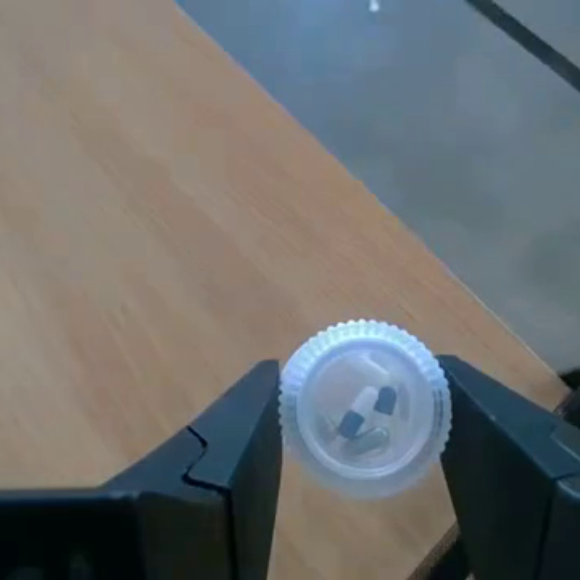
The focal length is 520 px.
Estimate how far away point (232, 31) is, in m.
1.301
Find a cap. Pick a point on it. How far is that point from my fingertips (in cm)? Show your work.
Where the fingertips would meet: at (363, 379), depth ≈ 10.9 cm
Cap: at (363, 385), depth ≈ 9.0 cm
Forward = object depth - fingertip depth = 9.0 - 10.9 = -1.9 cm
Right of the fingertips ≈ -0.2 cm
Down from the fingertips ≈ -0.2 cm
Total distance = √(forward² + right² + down²) = √((-1.9)² + (-0.2)² + (-0.2)²) = 1.9 cm
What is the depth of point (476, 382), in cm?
9.2
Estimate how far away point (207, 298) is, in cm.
21.4
